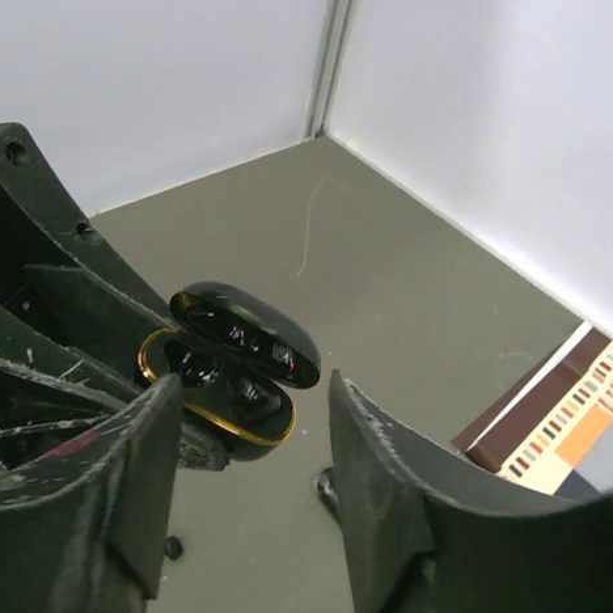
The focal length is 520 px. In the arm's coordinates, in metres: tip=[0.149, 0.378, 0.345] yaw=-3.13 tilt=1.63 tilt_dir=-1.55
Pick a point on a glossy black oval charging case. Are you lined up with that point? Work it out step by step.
Glossy black oval charging case: at (237, 347)
Going straight down, the gripper lands at: (252, 406)
Gap right in the picture ≈ -0.006 m
Gap up in the picture ≈ 0.017 m
Picture right, in the arm's axes = (cos(yaw), sin(yaw)) = (cos(-3.13), sin(-3.13)) = (-1.000, -0.012)
Picture up, in the arm's axes = (-sin(yaw), cos(yaw)) = (0.012, -1.000)
Move = gap right × picture right + gap up × picture up = -0.006 × (-1.000, -0.012) + 0.017 × (0.012, -1.000) = (0.006, -0.017) m
Target = tip + move = (0.149, 0.378) + (0.006, -0.017) = (0.155, 0.361) m
Distance to move = √(0.006² + (-0.017)²) = 0.018 m
Lined up (within 0.02 m)? 0.018 < 0.02, so yes
